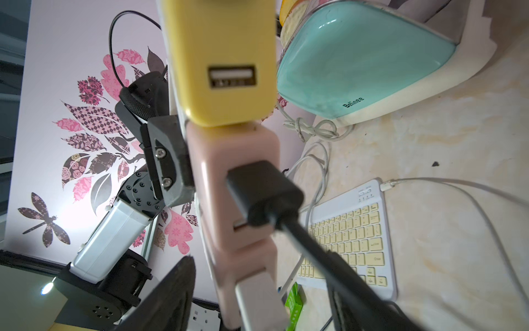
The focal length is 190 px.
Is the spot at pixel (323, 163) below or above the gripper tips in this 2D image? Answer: above
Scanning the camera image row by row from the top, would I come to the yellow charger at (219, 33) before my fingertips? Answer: yes
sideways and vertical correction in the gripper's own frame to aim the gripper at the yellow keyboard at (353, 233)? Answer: 0.155 m to the right; 0.149 m down
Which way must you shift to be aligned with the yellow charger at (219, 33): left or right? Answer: left
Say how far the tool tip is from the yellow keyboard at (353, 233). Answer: 0.268 m
